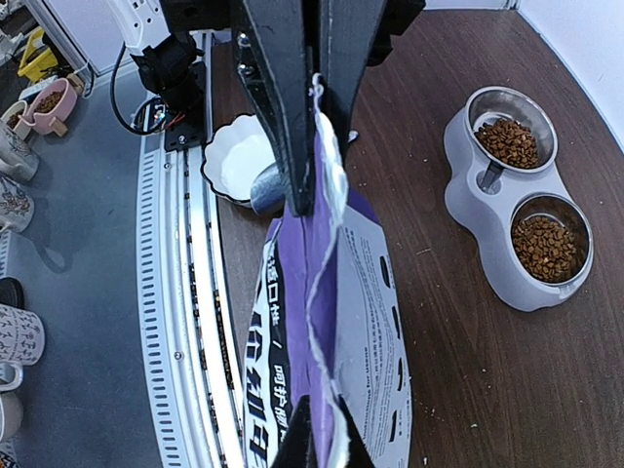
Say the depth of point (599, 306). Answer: 33 cm
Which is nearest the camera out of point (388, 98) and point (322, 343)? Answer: Point (322, 343)
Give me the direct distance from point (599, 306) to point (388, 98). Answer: 44 cm
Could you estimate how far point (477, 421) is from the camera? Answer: 31 cm
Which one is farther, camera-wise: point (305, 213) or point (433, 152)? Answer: Point (433, 152)
